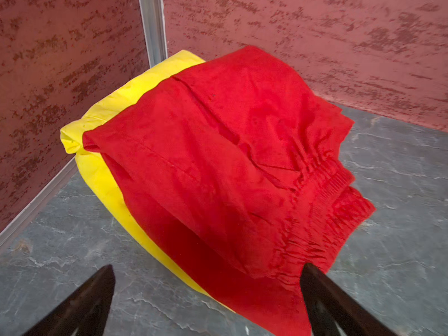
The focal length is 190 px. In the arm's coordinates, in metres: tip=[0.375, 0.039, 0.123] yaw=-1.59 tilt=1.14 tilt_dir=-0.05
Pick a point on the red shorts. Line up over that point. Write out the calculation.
Red shorts: at (231, 174)
Going straight down, the gripper lands at: (197, 301)
Offset right in the image ≈ 0.025 m
Offset up in the image ≈ 0.084 m
Image right, in the arm's axes = (cos(yaw), sin(yaw)) = (cos(-1.59), sin(-1.59)) = (-0.019, -1.000)
Image up, in the arm's axes = (-sin(yaw), cos(yaw)) = (1.000, -0.019)
Move = offset right * image right + offset up * image up = 0.025 * (-0.019, -1.000) + 0.084 * (1.000, -0.019) = (0.084, -0.027) m
Goal = tip + move = (0.375, 0.039) + (0.084, -0.027) = (0.459, 0.012) m
Length of the move = sqrt(0.084^2 + (-0.027)^2) = 0.088 m
Lined up before the move (within 0.02 m)? 0.088 >= 0.02, so no
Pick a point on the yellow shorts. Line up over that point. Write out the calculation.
Yellow shorts: at (98, 174)
Going straight down, the gripper lands at: (197, 301)
Offset right in the image ≈ -0.116 m
Offset up in the image ≈ 0.110 m
Image right, in the arm's axes = (cos(yaw), sin(yaw)) = (cos(-1.59), sin(-1.59)) = (-0.019, -1.000)
Image up, in the arm's axes = (-sin(yaw), cos(yaw)) = (1.000, -0.019)
Move = offset right * image right + offset up * image up = -0.116 * (-0.019, -1.000) + 0.110 * (1.000, -0.019) = (0.112, 0.114) m
Goal = tip + move = (0.375, 0.039) + (0.112, 0.114) = (0.487, 0.153) m
Length of the move = sqrt(0.112^2 + 0.114^2) = 0.160 m
Lined up before the move (within 0.02 m)? 0.160 >= 0.02, so no
